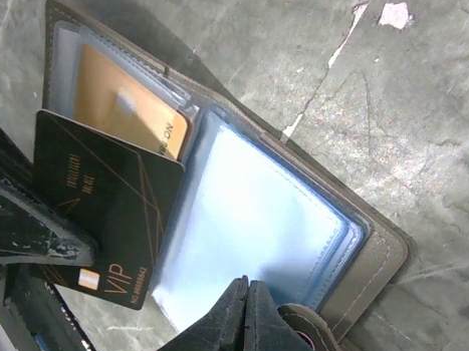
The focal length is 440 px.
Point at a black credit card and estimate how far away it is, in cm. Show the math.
Pixel: (102, 209)
Edge pixels: (40, 193), (163, 235)
Size in the image = √((163 − 40)² + (235 − 193)²) = 130 px
Physical size ≈ 5.0 cm
Depth = focal length × physical size / size in the image = 440 × 5.0 / 130 = 16.9 cm
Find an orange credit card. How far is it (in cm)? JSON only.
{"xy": [128, 101], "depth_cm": 16.0}
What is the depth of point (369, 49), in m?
0.11
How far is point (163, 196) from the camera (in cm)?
16.5
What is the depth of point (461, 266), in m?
0.11
